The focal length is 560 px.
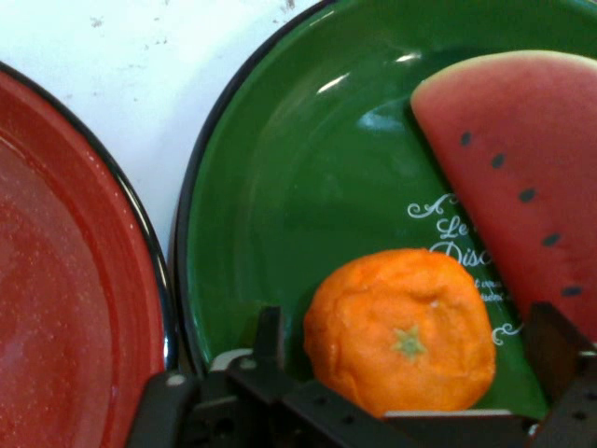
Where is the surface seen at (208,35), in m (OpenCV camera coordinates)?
(-0.039, -0.080, 0.243)

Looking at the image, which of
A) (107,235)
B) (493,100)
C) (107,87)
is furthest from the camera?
(107,87)

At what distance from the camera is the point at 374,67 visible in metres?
0.233

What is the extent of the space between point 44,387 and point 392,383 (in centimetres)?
12.3

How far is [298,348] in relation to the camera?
0.212 metres

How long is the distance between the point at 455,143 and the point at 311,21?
0.073 meters

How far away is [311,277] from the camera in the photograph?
8.60 inches

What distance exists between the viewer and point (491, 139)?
215mm

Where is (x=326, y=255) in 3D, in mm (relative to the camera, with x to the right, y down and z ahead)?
(11, 13, 221)

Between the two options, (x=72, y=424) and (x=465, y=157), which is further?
(x=465, y=157)

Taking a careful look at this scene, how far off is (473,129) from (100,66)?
153 mm

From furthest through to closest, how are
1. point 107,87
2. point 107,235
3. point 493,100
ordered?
1. point 107,87
2. point 493,100
3. point 107,235

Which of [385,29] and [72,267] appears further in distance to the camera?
[385,29]

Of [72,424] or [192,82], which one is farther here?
[192,82]

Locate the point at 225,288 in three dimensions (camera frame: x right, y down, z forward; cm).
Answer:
(-2.6, 2.3, 19.8)

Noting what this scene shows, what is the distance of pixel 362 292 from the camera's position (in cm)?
17.3

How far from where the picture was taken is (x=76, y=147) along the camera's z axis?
0.190m

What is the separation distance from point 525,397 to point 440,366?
0.068m

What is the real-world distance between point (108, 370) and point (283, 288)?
0.068 m

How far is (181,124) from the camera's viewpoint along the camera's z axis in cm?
23.3

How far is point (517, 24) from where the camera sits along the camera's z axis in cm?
23.1

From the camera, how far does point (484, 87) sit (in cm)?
21.5

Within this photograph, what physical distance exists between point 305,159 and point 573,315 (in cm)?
11.4
